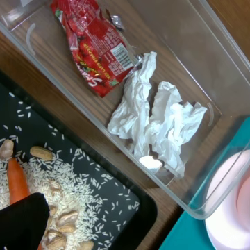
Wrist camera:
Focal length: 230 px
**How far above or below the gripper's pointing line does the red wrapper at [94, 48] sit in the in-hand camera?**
Up 0.035m.

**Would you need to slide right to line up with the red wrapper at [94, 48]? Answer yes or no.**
No.

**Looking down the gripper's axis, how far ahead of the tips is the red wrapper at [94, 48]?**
0.223m.

